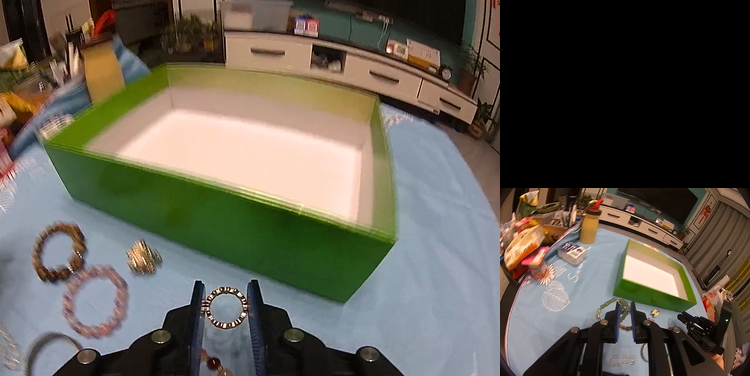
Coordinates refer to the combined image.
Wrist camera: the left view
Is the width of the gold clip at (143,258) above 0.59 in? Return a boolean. true
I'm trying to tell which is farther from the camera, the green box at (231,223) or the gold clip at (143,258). the gold clip
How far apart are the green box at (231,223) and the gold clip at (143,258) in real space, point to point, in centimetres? 7.3 cm
